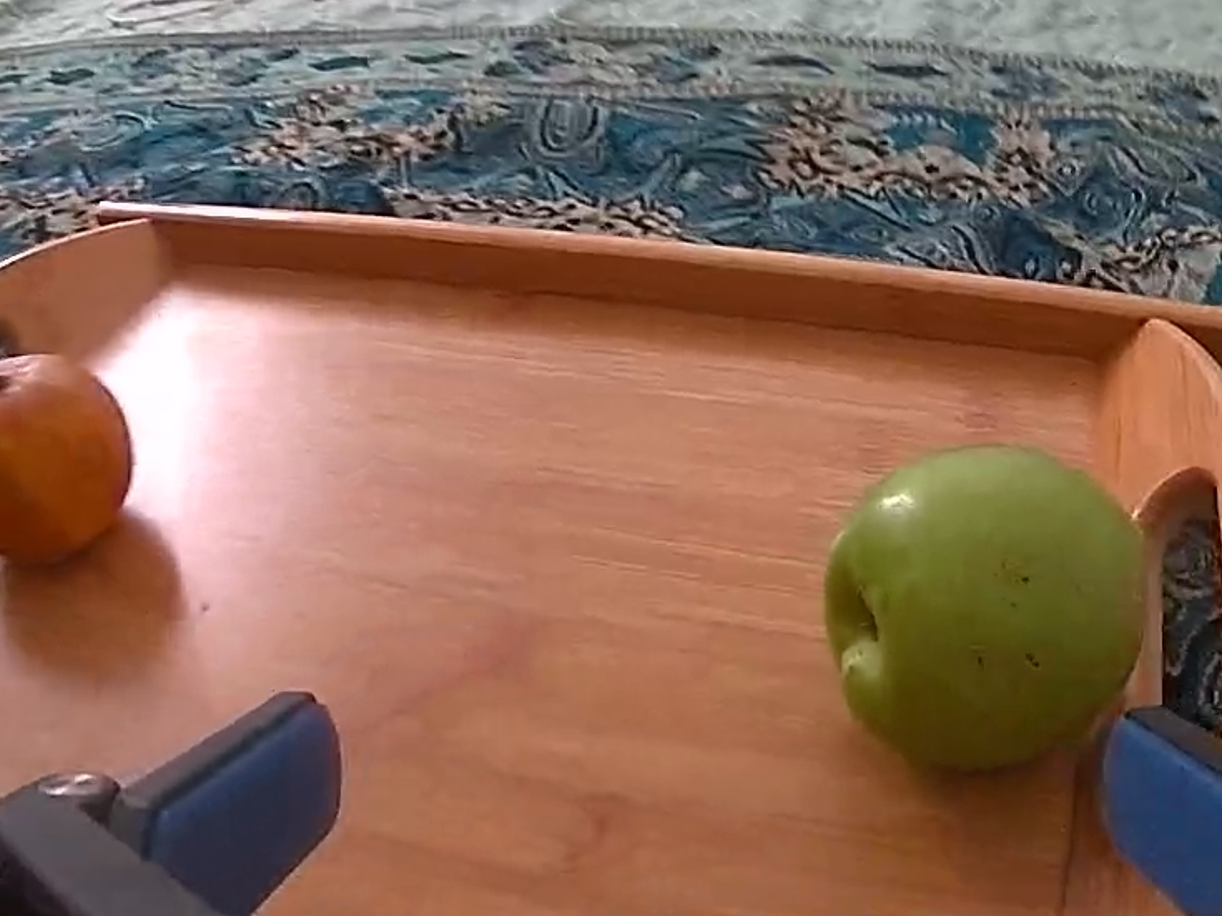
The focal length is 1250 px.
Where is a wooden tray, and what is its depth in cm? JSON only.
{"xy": [504, 492], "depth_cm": 29.4}
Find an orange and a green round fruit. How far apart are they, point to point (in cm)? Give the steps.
Orange: pixel (34, 439), depth: about 25.3 cm
Green round fruit: pixel (985, 582), depth: about 19.6 cm
Gap across the image: about 20.1 cm
Depth gap = 25.3 - 19.6 = 5.7 cm
Distance = sqrt(gap across the image^2 + depth gap^2) = sqrt(20.1^2 + 5.7^2) = 20.9 cm
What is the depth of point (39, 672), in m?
0.245
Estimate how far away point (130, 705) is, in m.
0.238
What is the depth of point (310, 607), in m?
0.263
